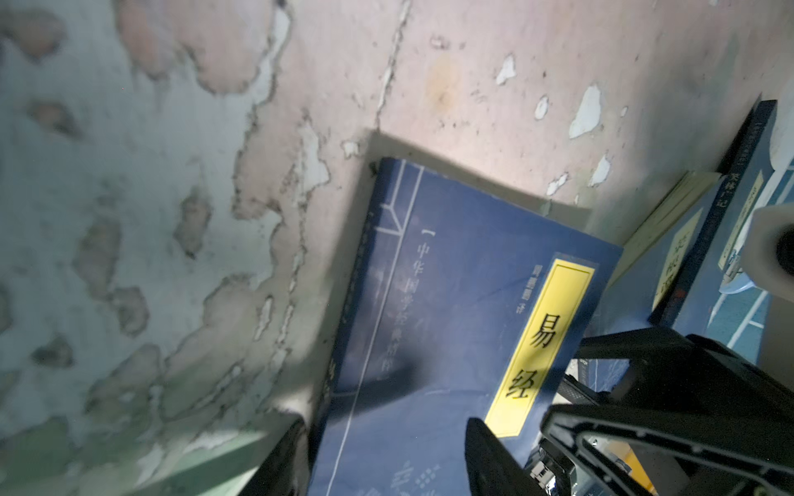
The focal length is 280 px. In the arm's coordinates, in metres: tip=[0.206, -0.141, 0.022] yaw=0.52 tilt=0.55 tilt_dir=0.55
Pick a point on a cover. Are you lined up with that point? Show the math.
Cover: pixel (451, 321)
Spot straight below the gripper: (381, 429)
Offset right in the picture ≈ 0.026 m
Offset up in the picture ≈ 0.033 m
Picture right, in the arm's axes = (cos(yaw), sin(yaw)) = (cos(0.52), sin(0.52)) = (0.868, 0.497)
Picture up, in the arm's axes = (-sin(yaw), cos(yaw)) = (-0.497, 0.868)
Move = offset right × picture right + offset up × picture up = 0.026 × (0.868, 0.497) + 0.033 × (-0.497, 0.868) = (0.006, 0.042) m
Goal = tip + move = (0.206, -0.141) + (0.006, 0.042) = (0.212, -0.099) m
Distance to move = √(0.006² + 0.042²) = 0.042 m
Lined up (within 0.02 m)? 0.042 ≥ 0.02, so no
